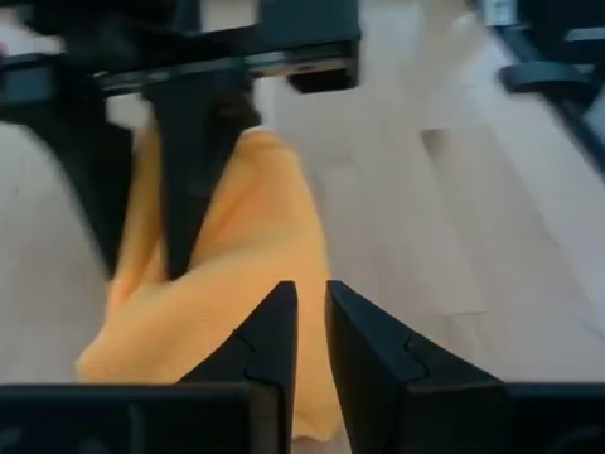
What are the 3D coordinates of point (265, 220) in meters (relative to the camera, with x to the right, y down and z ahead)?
(-0.016, -0.003, 0.174)

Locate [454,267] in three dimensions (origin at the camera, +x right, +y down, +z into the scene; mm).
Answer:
(74, 20, 205)

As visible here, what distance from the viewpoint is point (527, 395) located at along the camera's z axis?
0.119ft

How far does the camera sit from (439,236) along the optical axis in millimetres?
218

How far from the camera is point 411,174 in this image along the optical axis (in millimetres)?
247

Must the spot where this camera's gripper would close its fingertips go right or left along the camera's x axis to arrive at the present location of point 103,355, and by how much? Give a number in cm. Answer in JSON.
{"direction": "left", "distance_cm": 7.0}

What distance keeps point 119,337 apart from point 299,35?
0.116 metres

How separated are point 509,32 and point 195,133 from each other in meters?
0.332

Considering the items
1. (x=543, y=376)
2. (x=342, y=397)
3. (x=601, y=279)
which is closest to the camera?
(x=342, y=397)

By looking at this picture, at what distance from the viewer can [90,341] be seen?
177 mm

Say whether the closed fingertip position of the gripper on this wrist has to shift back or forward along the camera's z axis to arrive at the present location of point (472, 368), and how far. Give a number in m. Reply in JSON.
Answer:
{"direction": "back", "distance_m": 0.046}

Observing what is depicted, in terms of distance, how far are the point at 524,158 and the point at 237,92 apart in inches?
7.67

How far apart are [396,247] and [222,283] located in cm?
9.9

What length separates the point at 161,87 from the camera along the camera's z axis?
0.138 m

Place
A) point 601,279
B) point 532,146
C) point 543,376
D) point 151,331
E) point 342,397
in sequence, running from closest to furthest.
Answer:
point 342,397 → point 151,331 → point 543,376 → point 601,279 → point 532,146

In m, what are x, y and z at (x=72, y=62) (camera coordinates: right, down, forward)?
(-0.087, -0.062, 0.148)

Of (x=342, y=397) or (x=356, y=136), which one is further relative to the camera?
(x=356, y=136)

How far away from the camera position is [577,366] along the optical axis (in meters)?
0.174

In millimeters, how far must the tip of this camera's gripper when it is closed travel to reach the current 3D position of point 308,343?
42

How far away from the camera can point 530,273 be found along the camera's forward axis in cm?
20.3

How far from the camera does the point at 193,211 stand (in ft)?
0.512

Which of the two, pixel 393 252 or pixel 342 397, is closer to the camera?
pixel 342 397

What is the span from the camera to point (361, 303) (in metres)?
0.091

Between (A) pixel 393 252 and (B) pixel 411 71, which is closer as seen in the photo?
(A) pixel 393 252

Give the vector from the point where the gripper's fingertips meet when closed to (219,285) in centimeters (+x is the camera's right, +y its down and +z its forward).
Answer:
(-3.4, 0.2, 4.2)

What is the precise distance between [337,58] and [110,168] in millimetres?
103
